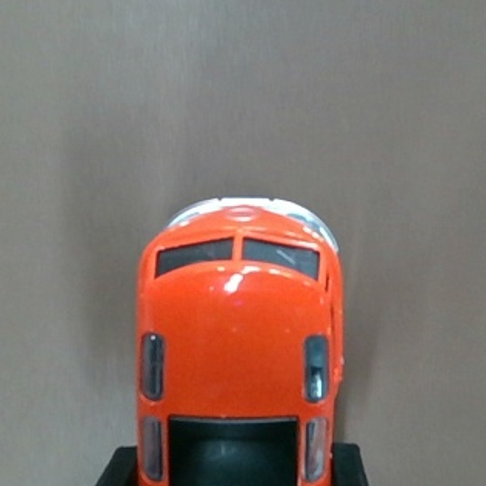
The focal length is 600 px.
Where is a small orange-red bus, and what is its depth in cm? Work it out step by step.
Position in the image: (242, 276)
Endpoints: (137, 406), (334, 406)
Span in pixels = 334 - 137 = 197 px
Real span ≈ 4.1 cm
Depth = focal length * real span / span in pixels = 600 * 4.1 / 197 = 12.5 cm
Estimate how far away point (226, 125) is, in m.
0.169
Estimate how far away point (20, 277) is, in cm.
17.0
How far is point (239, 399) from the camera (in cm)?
12.1
